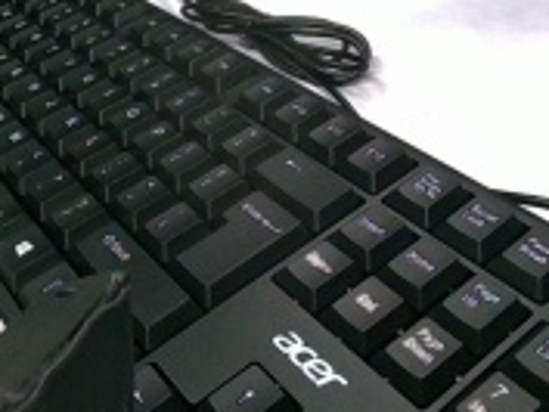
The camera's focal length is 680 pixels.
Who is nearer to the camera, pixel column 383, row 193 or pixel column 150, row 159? pixel column 383, row 193
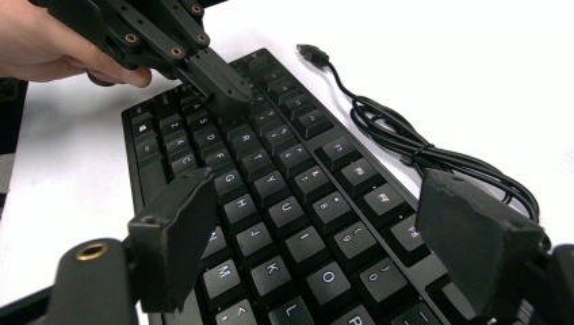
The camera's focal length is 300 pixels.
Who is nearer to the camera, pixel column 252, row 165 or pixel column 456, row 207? pixel column 456, row 207
